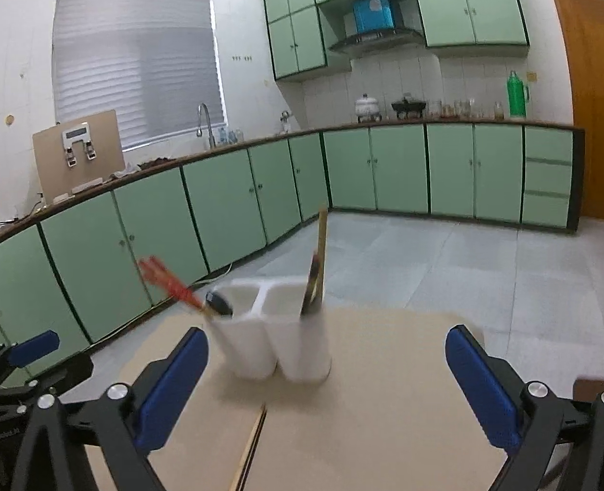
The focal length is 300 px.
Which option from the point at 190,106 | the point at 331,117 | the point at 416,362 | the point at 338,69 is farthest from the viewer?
the point at 331,117

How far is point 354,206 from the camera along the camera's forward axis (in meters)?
2.53

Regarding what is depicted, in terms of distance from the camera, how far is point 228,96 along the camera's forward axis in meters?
2.24

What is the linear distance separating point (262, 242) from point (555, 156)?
6.872 feet

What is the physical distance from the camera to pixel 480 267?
1367 mm

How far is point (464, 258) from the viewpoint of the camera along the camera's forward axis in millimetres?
1496

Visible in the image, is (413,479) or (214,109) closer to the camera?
(413,479)

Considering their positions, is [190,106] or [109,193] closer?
[109,193]

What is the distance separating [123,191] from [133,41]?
4.053ft

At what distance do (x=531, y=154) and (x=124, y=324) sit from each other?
2635 millimetres

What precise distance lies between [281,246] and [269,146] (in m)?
0.72

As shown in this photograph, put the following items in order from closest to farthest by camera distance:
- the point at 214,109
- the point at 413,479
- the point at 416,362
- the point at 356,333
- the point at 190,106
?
the point at 413,479 < the point at 416,362 < the point at 356,333 < the point at 190,106 < the point at 214,109

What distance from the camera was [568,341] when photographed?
741 millimetres

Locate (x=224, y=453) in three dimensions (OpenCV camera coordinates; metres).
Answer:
(-0.092, 0.232, 0.264)

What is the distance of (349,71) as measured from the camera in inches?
98.51

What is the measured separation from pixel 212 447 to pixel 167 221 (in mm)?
1423

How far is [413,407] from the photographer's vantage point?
0.28m

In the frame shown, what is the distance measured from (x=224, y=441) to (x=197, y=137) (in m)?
2.21

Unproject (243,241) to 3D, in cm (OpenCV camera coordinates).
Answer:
(-38.5, -2.6, 191.2)

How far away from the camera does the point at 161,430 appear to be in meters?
0.07

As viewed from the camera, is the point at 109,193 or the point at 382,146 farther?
the point at 382,146

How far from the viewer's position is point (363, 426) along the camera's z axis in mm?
276

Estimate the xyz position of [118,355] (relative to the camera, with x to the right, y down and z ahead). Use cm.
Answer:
(-92.1, 53.9, 118.8)
